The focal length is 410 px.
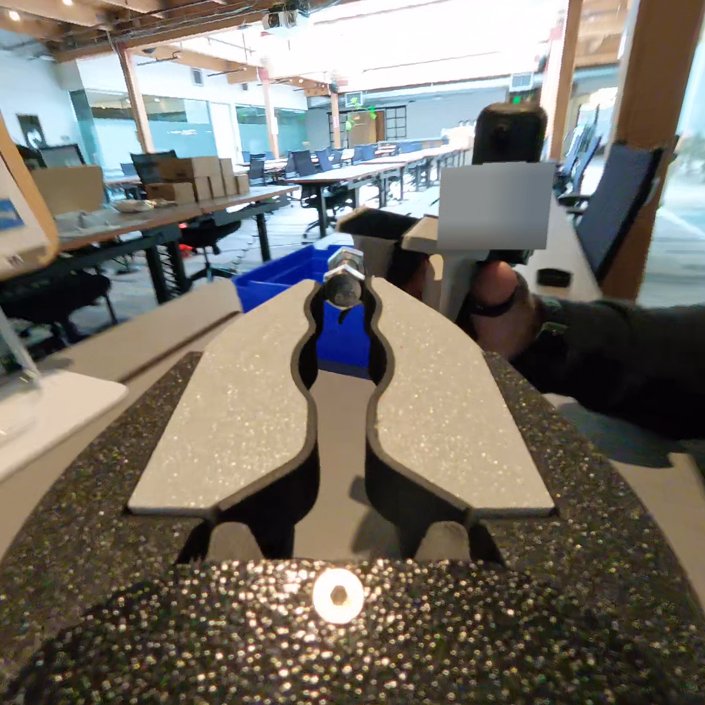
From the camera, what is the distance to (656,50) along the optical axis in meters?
1.259

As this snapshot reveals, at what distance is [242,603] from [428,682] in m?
0.022

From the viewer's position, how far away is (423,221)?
0.628ft

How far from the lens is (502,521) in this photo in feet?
0.217

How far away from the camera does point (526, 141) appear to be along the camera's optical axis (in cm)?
25.8

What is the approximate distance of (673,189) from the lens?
4716 millimetres

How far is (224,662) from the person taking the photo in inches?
1.86

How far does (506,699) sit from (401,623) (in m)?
0.012

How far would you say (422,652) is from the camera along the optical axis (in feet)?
0.160

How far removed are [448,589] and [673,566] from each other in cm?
3.4

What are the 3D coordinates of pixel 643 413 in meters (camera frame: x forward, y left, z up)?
(0.331, -0.226, -0.044)

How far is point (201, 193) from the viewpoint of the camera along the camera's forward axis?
2.613 meters

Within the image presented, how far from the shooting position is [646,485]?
330 mm

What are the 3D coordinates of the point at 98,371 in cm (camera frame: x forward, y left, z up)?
(54.1, 34.2, -2.0)

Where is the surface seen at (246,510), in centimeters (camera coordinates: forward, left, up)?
(6.7, 1.7, -2.4)
